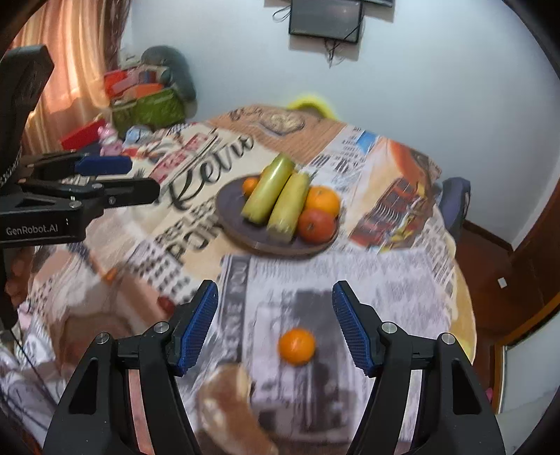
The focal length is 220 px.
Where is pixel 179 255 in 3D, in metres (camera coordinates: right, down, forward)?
(-0.126, 0.031, 0.269)

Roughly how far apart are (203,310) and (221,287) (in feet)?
0.515

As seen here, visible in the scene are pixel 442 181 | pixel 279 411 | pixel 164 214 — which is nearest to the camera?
pixel 279 411

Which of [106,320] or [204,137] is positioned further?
[204,137]

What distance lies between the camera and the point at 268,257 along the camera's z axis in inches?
11.02

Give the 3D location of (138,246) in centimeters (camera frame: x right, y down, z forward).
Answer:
(-19.9, 2.1, 27.4)

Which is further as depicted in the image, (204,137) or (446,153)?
(446,153)

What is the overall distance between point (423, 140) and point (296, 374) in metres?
1.430

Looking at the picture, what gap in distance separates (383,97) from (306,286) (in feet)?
4.136

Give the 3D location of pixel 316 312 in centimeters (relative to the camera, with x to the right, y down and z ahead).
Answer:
(5.0, 9.2, 23.3)

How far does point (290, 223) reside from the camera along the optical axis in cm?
27.3

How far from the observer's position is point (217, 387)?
14.6 centimetres

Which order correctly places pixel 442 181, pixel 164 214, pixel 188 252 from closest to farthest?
pixel 188 252
pixel 164 214
pixel 442 181

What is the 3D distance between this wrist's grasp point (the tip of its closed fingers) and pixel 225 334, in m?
0.113

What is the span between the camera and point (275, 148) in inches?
19.21

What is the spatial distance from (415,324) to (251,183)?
12.57 inches

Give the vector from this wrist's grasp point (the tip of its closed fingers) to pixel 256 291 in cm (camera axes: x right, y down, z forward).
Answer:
(-2.1, 3.3, 11.5)

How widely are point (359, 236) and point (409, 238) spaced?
9.6 cm

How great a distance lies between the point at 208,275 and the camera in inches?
9.99

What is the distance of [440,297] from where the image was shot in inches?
9.40

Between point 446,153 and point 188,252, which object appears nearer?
point 188,252

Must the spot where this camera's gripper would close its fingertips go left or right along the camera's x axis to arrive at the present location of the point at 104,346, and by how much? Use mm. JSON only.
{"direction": "left", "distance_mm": 65}

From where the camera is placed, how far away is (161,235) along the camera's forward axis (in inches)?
11.44

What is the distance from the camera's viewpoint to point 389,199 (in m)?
0.383

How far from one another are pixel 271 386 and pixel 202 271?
15.9 cm

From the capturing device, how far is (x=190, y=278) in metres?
0.247

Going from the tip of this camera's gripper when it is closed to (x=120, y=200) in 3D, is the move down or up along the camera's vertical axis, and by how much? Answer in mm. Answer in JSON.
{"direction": "up", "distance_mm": 56}
